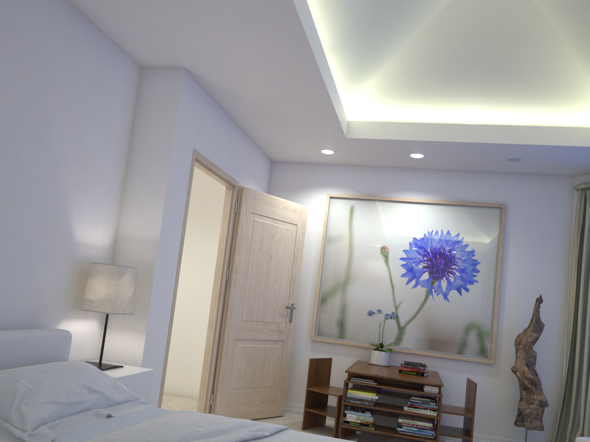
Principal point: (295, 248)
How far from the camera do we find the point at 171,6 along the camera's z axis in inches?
102

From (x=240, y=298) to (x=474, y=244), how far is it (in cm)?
222

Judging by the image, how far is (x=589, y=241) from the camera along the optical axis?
437 centimetres

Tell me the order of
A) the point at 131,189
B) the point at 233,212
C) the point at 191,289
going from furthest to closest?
the point at 191,289 > the point at 233,212 > the point at 131,189

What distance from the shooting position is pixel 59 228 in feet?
8.92

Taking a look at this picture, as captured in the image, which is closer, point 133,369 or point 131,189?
point 133,369

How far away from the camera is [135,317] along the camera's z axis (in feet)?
10.3

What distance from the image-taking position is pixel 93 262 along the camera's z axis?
9.94 ft

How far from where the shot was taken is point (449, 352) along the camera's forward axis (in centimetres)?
468

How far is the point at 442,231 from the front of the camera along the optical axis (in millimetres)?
4822

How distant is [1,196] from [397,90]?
299 cm

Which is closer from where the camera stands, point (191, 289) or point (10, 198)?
point (10, 198)

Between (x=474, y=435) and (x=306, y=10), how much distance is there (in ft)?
12.4

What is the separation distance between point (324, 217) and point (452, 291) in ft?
4.60

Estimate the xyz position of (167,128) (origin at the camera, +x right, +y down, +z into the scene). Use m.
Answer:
(-0.81, -0.77, 3.25)

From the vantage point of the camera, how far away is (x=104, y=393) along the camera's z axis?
2.32m

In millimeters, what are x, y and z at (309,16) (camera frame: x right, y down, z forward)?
(79, -1246, 2743)

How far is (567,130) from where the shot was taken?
391 cm

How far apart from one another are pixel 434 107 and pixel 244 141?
63.9 inches

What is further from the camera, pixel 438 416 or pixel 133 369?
pixel 438 416

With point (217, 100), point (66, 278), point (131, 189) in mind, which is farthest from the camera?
point (217, 100)

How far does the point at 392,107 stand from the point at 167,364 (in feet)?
11.0

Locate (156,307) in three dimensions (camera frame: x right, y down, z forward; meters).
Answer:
(-0.87, 0.37, 3.21)
